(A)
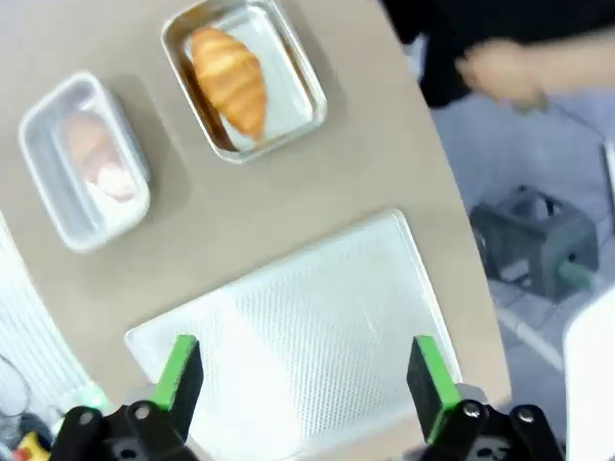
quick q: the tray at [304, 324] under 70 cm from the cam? yes
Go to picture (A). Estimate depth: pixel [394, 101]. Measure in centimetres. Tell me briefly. The depth of pixel [394, 101] is 42.4 cm.
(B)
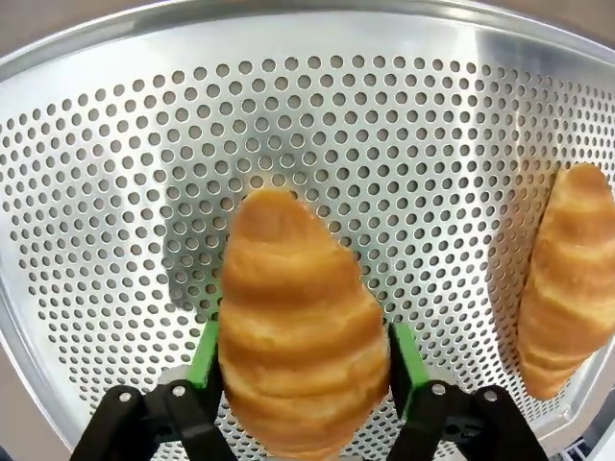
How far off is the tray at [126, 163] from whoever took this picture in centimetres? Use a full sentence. From the viewpoint of this photo, the tray at [126, 163] is 11.8 cm away.
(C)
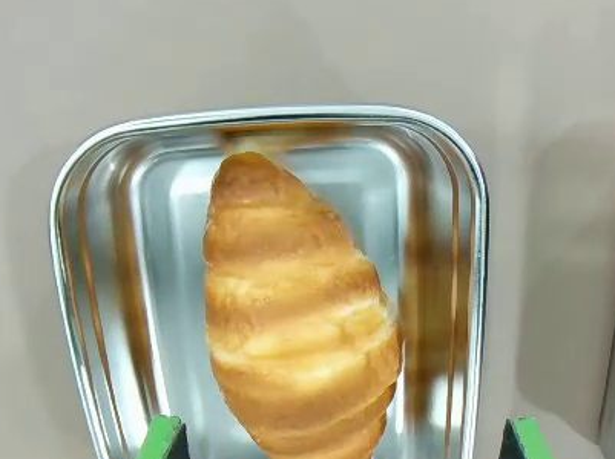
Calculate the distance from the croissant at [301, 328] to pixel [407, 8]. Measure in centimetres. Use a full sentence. A string stretched from the croissant at [301, 328] to pixel [407, 8] would measure 12.3 cm.
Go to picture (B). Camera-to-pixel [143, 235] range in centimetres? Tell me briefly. Looking through the camera, pixel [143, 235] is about 12.8 cm away.
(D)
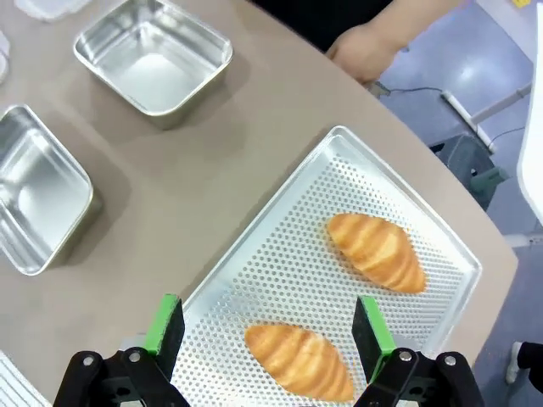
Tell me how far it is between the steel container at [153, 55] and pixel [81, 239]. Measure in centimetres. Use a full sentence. Taking depth into account, the steel container at [153, 55] and pixel [81, 239] are 25.0 cm apart.
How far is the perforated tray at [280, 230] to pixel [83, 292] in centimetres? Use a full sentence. The distance from the perforated tray at [280, 230] to pixel [83, 292] is 23.8 cm.
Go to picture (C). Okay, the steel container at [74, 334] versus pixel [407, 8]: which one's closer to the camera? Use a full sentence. Of the steel container at [74, 334] and pixel [407, 8], the camera is closer to the steel container at [74, 334].
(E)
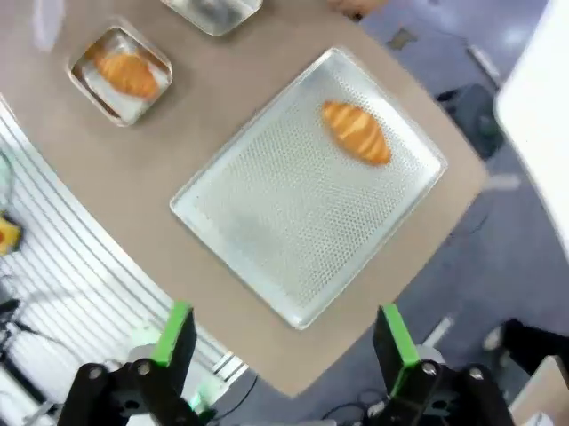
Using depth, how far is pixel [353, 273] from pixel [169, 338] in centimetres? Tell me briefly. The 3D distance between pixel [353, 273] and pixel [169, 338] comes to 46.7 cm.
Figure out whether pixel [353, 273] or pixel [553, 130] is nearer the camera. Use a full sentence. Between pixel [353, 273] and pixel [553, 130], the nearer to the camera turns out to be pixel [353, 273].
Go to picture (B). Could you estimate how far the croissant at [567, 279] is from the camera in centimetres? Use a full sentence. The distance from the camera to the croissant at [567, 279] is 12.7 cm.
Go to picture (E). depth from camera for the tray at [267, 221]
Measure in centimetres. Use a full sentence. The tray at [267, 221] appears at a camera distance of 52.4 cm.
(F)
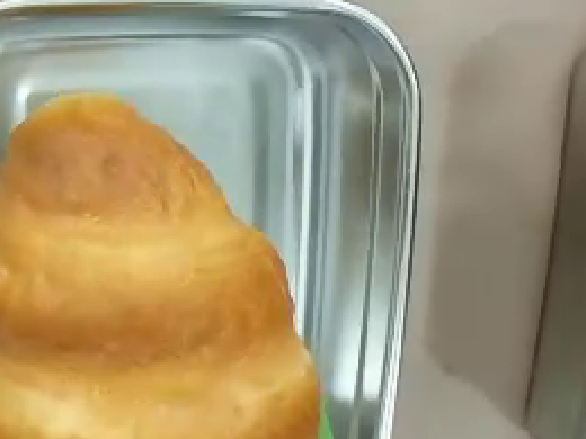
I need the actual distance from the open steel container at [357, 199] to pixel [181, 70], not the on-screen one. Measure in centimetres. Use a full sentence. The distance of the open steel container at [357, 199] from pixel [181, 70] is about 6.4 cm.
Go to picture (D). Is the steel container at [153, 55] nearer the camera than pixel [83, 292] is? no
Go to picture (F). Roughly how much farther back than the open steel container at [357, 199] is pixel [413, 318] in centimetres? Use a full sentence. From the viewpoint, pixel [413, 318] is farther than the open steel container at [357, 199] by approximately 5.5 cm.
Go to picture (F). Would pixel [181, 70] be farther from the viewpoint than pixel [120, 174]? yes
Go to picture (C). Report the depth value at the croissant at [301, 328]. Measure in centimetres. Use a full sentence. In camera coordinates, the croissant at [301, 328] has a depth of 17.4 cm.
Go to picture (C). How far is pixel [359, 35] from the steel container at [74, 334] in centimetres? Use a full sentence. The segment joining pixel [359, 35] and the steel container at [74, 334] has a length of 14.2 cm.
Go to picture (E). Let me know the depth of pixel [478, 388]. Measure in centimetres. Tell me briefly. From the lens, pixel [478, 388] is about 7.3 cm away.
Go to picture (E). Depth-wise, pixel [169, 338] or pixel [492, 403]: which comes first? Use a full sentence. Comparing pixel [169, 338] with pixel [492, 403], the nearer to the camera is pixel [492, 403].
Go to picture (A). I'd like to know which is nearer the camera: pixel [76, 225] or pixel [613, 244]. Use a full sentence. Out of pixel [76, 225] and pixel [613, 244], closest to the camera is pixel [76, 225].
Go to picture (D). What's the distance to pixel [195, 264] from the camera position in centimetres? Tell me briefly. Pixel [195, 264] lies at roughly 32.2 cm from the camera.
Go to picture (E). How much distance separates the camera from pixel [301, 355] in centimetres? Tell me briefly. The z-distance from the camera to pixel [301, 355] is 53.9 cm.
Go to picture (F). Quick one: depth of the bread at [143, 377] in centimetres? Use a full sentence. The range from the camera to the bread at [143, 377] is 10.1 cm.
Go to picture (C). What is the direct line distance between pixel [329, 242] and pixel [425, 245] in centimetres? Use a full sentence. Taking depth into account, pixel [329, 242] and pixel [425, 245] are 4.1 cm apart.
